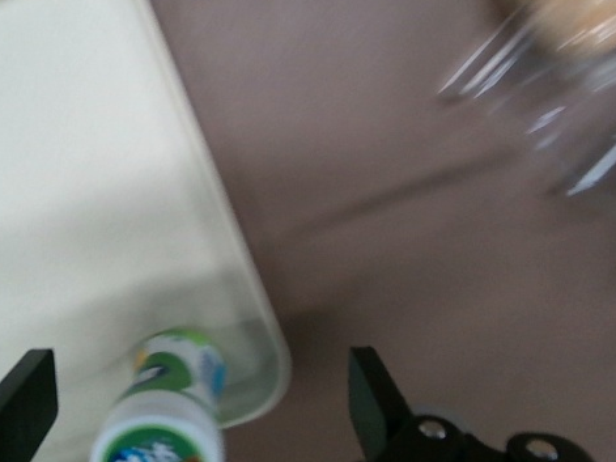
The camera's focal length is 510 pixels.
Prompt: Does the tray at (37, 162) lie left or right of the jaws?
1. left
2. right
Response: 1.

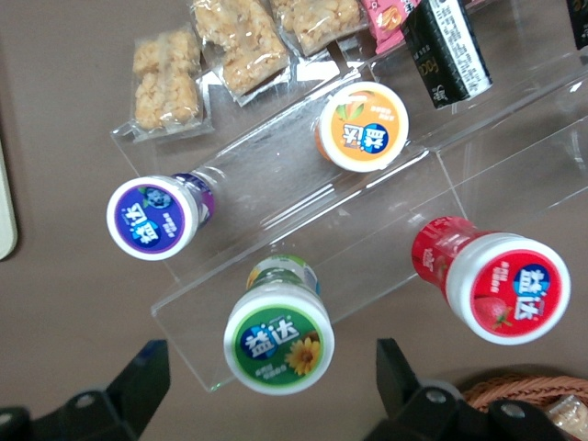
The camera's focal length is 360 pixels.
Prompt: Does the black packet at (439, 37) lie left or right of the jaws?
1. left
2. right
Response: 2.

